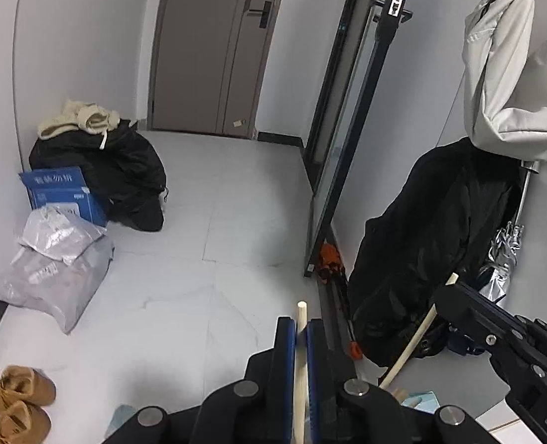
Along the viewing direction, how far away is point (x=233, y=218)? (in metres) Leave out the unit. 1.422
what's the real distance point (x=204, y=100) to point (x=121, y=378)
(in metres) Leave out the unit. 2.006
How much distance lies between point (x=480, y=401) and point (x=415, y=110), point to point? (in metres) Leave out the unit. 0.718
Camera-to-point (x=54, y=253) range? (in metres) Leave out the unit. 0.832
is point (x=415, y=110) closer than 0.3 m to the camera Nope
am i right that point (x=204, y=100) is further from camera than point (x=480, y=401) Yep
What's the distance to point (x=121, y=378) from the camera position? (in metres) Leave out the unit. 0.694
